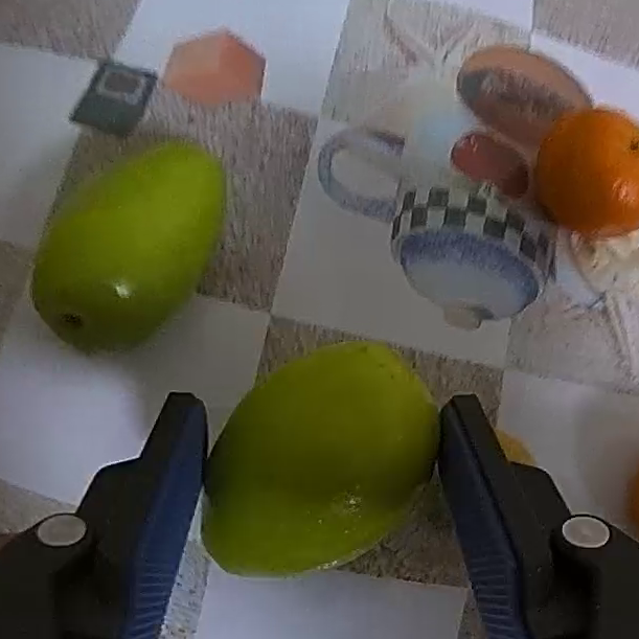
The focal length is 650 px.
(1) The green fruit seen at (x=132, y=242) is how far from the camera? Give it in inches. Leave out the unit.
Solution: 5.3
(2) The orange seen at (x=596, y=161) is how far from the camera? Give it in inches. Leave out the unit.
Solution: 6.4
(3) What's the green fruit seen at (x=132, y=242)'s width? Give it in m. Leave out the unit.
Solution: 0.035
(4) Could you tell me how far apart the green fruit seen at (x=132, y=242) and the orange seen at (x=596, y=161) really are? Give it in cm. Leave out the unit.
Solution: 12.1
